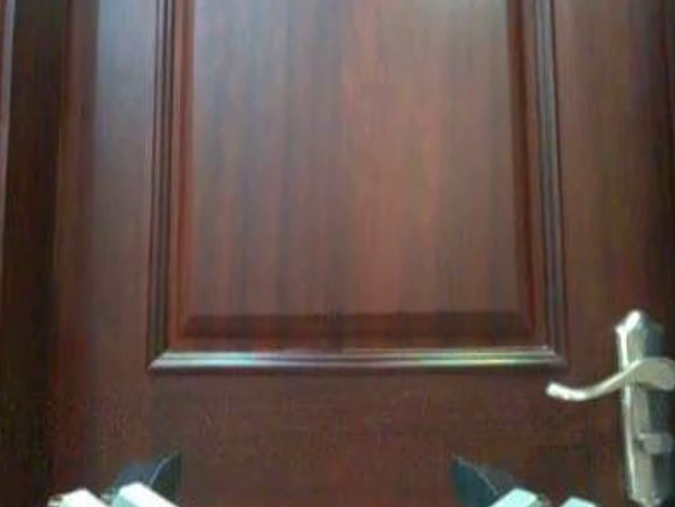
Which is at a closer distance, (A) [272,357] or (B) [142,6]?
(A) [272,357]

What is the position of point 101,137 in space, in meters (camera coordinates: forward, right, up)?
(0.640, -0.280, 0.102)

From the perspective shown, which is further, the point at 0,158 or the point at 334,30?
the point at 334,30

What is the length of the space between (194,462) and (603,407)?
0.425 m

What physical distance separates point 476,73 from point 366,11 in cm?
13.5

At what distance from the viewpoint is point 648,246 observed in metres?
0.602

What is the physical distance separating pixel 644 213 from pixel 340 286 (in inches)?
12.55

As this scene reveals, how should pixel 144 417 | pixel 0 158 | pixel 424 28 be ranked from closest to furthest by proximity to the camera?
pixel 0 158 < pixel 144 417 < pixel 424 28

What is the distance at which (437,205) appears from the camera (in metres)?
0.618

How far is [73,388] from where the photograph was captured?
600 millimetres

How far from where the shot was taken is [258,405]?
1.957ft

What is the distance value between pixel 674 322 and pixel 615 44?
0.747ft

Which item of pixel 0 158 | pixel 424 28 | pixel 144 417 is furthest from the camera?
pixel 424 28

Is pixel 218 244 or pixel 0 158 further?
pixel 218 244

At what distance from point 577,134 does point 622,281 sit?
0.408 ft

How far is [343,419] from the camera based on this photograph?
592mm

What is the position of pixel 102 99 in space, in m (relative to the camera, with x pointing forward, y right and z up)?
(0.646, -0.280, 0.137)

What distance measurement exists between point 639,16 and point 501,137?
0.175m

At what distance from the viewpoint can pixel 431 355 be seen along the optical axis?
59.6 cm

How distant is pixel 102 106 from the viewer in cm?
64.5

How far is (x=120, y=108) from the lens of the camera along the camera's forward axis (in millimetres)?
644

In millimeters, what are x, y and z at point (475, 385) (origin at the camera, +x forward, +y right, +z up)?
(591, 141, -103)

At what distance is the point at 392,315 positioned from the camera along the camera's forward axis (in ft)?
1.983
